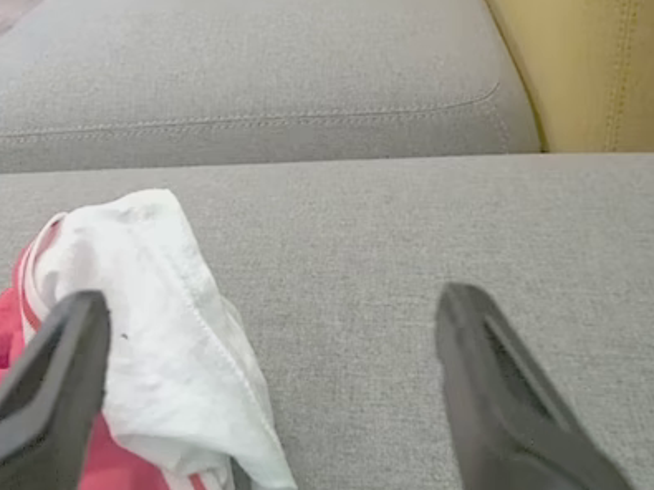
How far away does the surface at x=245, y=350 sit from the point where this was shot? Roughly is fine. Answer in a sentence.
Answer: Looking through the camera, the surface at x=245, y=350 is about 0.29m away.
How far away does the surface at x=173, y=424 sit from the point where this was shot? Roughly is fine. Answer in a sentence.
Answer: Looking through the camera, the surface at x=173, y=424 is about 0.25m away.
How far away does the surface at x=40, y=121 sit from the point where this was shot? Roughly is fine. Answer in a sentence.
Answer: Looking through the camera, the surface at x=40, y=121 is about 0.69m away.
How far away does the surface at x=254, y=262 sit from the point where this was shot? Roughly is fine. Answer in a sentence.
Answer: Looking through the camera, the surface at x=254, y=262 is about 0.39m away.
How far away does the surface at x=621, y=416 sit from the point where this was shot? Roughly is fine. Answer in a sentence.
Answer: Looking through the camera, the surface at x=621, y=416 is about 0.30m away.
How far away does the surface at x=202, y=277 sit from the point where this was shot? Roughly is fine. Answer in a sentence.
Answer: Looking through the camera, the surface at x=202, y=277 is about 0.30m away.
